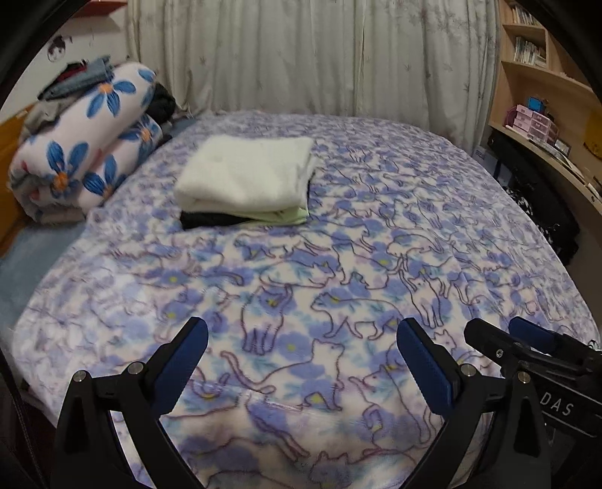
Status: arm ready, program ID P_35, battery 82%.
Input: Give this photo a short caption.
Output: Gripper facing a bed with folded cloths
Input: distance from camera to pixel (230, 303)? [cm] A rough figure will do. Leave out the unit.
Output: 31
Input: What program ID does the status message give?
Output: P_35
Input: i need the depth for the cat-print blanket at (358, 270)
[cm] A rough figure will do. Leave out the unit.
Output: 37
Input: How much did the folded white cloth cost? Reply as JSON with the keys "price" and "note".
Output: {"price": null, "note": "The price can't be told from the photo."}
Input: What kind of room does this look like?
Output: It looks like a bedroom, with a large bed in front of closed curtains.
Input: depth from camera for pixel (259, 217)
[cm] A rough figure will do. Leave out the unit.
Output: 44
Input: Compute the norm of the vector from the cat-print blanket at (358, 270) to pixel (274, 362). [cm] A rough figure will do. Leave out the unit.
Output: 20
